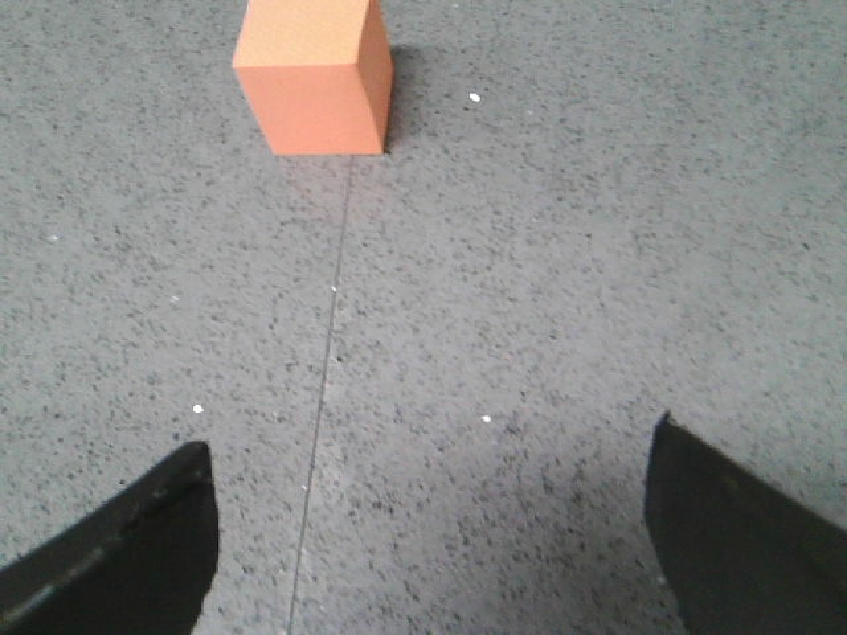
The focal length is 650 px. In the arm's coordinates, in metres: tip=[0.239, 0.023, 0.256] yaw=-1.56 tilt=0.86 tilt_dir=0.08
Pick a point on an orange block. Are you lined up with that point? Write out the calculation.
Orange block: pixel (312, 66)
Going straight down, the gripper lands at: (471, 575)
Offset right in the image ≈ -0.058 m
Offset up in the image ≈ 0.208 m
Image right, in the arm's axes = (cos(yaw), sin(yaw)) = (cos(-1.56), sin(-1.56)) = (0.011, -1.000)
Image up, in the arm's axes = (-sin(yaw), cos(yaw)) = (1.000, 0.011)
Move = offset right × image right + offset up × image up = -0.058 × (0.011, -1.000) + 0.208 × (1.000, 0.011) = (0.207, 0.060) m
New position = tip + move = (0.239, 0.023) + (0.207, 0.060) = (0.446, 0.083) m
Length of the move = √(0.207² + 0.060²) = 0.216 m
Lined up (within 0.02 m)? 0.216 ≥ 0.02, so no
